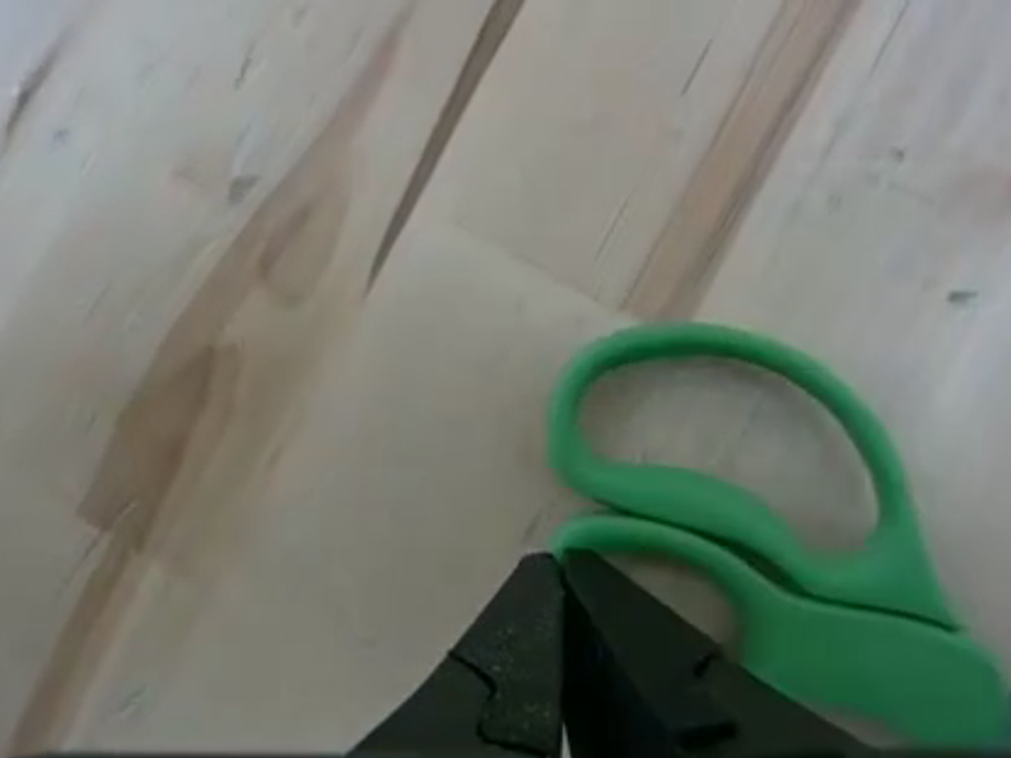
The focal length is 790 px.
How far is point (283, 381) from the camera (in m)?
0.11
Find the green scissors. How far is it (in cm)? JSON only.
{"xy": [856, 644], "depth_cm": 11.3}
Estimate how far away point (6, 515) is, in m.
0.11
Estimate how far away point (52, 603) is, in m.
0.11
